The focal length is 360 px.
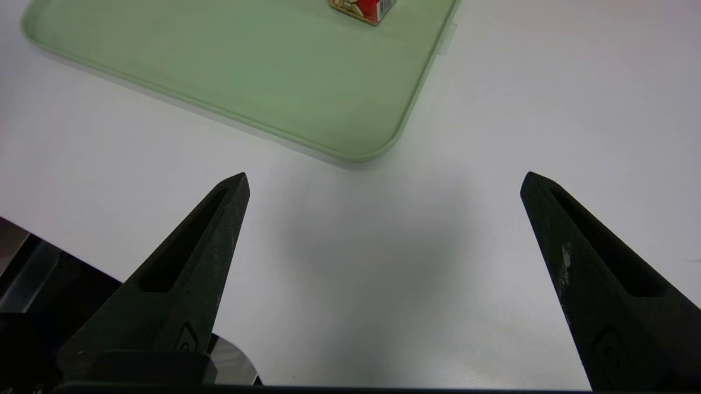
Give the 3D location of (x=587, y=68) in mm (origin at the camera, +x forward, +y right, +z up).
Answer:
(255, 169, 95)

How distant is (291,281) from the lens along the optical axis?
24.0 cm

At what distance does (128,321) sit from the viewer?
2.57 inches

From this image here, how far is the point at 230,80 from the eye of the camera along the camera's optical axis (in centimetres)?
29.1

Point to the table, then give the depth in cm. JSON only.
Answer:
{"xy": [384, 229], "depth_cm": 24.1}

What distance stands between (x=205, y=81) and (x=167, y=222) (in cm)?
12.0

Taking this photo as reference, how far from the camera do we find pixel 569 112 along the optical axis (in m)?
0.247

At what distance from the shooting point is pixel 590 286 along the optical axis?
8.1 centimetres

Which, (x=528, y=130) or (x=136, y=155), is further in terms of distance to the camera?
(x=136, y=155)

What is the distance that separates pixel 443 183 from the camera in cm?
24.5

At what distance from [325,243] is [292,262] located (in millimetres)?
26

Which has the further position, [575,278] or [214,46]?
[214,46]

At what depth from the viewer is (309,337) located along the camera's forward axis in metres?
0.228

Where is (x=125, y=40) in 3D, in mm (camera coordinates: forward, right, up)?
(320, -207, 145)

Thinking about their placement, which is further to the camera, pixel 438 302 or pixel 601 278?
pixel 438 302

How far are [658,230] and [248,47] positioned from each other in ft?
1.063

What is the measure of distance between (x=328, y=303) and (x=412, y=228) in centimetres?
7.5

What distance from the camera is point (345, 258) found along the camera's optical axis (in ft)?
0.786
